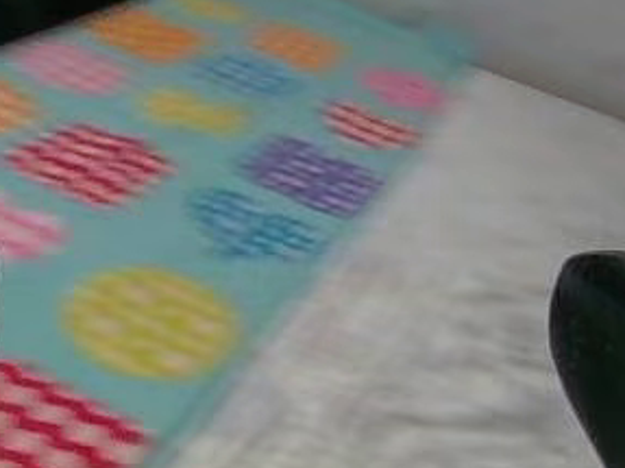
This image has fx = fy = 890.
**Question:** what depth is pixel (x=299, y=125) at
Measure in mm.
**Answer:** 1039 mm

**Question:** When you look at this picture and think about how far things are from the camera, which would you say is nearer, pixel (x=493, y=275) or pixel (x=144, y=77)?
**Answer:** pixel (x=493, y=275)

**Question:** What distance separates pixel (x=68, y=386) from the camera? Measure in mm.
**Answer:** 590 mm

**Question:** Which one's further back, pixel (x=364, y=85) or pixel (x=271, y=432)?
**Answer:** pixel (x=364, y=85)

